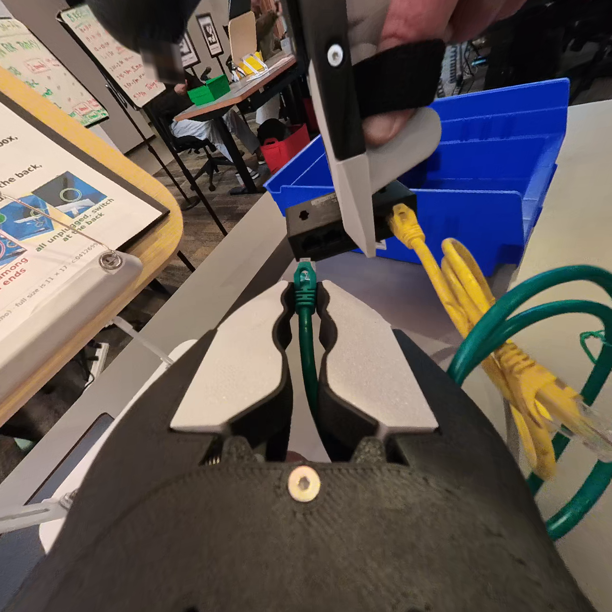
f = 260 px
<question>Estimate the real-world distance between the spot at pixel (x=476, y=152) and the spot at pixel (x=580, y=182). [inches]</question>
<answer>The vector from the spot at pixel (x=476, y=152) to the spot at pixel (x=580, y=182) has a length of 4.8 in.</answer>
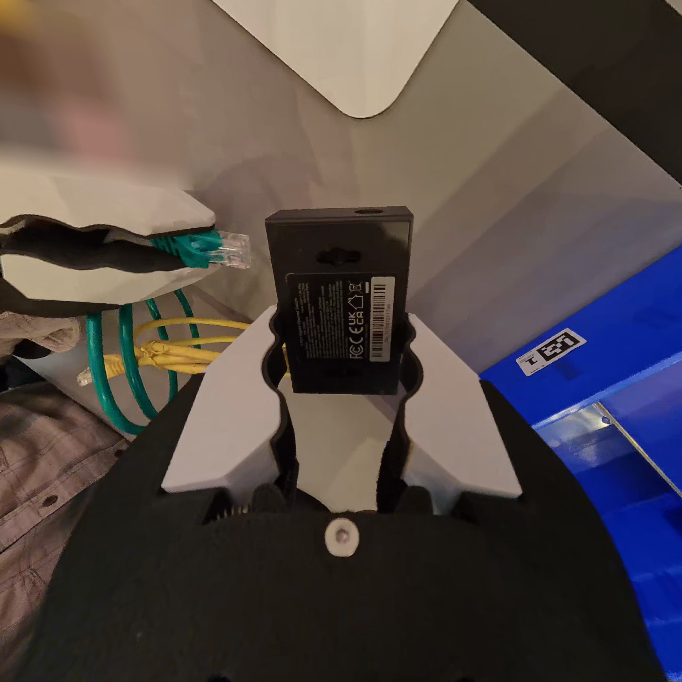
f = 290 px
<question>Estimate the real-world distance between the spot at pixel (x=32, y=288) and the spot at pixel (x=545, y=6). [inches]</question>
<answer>The vector from the spot at pixel (x=32, y=288) to the spot at pixel (x=545, y=6) has a length of 12.0 in.</answer>
